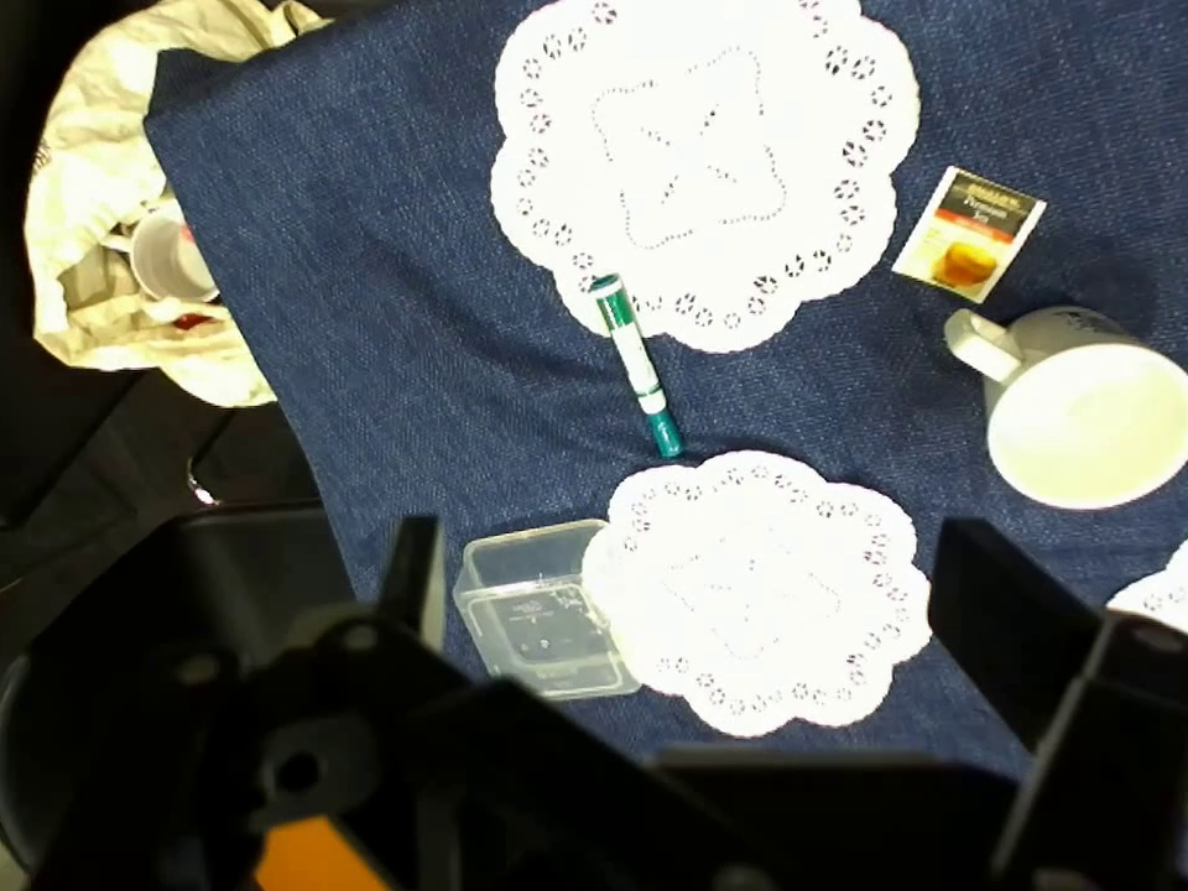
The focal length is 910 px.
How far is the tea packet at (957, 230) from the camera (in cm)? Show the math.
Real span ~ 5.8 cm
Edge pixels: (923, 212), (1012, 260)
Span in pixels = sqrt((1012 - 923)**2 + (260 - 212)**2) = 101 px
Distance from the camera = focal length * real span / span in pixels = 910 * 5.8 / 101 = 52.3 cm
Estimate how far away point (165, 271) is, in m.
0.766
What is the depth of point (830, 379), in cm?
58.3
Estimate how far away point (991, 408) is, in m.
0.493
